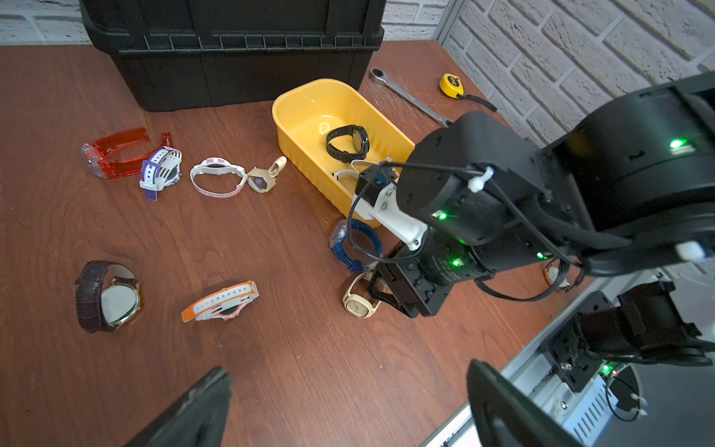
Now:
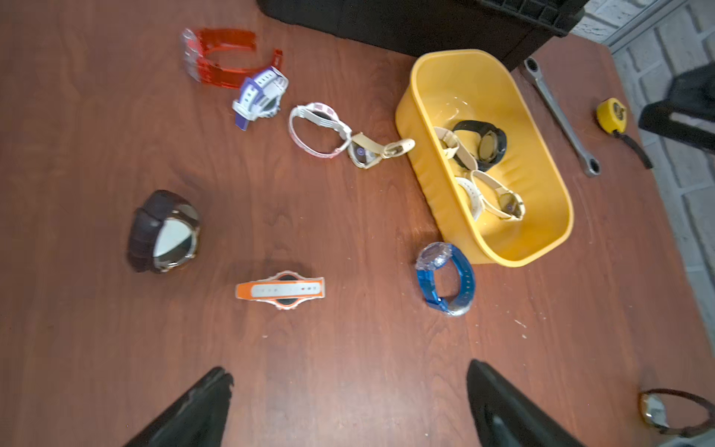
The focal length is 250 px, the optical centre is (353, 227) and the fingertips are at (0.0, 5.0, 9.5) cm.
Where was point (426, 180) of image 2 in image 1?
[316, 182]
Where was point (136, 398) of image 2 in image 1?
[121, 435]
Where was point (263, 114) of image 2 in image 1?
[169, 182]
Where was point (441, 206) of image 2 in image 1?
[332, 195]
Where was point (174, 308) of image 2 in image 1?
[135, 354]
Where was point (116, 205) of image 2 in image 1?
[61, 294]
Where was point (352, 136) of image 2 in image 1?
[247, 172]
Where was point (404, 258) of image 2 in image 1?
[321, 245]
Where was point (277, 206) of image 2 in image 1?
[202, 245]
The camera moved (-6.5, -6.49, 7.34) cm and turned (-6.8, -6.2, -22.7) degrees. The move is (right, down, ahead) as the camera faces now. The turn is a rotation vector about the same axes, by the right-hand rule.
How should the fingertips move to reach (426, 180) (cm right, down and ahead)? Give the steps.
Match in image 1: (316, 182)
Lens distortion: small
Without the rotation = (316, 182) rotated by (6.8, 6.2, 22.7) degrees = (368, 146)
Disparity in x = 368 - 426 = -58 px
Pixels from centre = 368 - 353 = 15 px
Depth = (focal length * move right - pixels from centre * move ahead) / disparity = (250 * (-6.5) - 15 * 7.34) / (-58) = (-1625 - 110.1) / (-58) = -1735.1 / (-58) = 29.9 cm
Right of the camera: about 8.7 cm
Down from the camera: about -5.2 cm
From the fingertips = (right, down, depth) - fingertips = (8.7, -5.2, 29.9) - (0.0, 5.0, 9.5) = (8.7, -10.2, 20.4) cm
Between the fingers? no
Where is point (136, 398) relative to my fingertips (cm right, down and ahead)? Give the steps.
Match in image 1: (121, 435)
Lens distortion: small
Without the rotation = (121, 435) rotated by (6.8, 6.2, 22.7) degrees = (133, 292)
Disparity in y = 292 - 398 = -106 px
Pixels from centre = 292 - 227 = 65 px
Depth = (focal length * move down - pixels from centre * move ahead) / disparity = (250 * (-6.49) - 65 * 7.34) / (-106) = (-1622.5 - 477.1) / (-106) = -2099.6 / (-106) = 19.8 cm
Right of the camera: about -17.2 cm
Down from the camera: about 12.7 cm
From the fingertips = (right, down, depth) - fingertips = (-17.2, 12.7, 19.8) - (0.0, 5.0, 9.5) = (-17.2, 7.7, 10.3) cm
Between the fingers? no
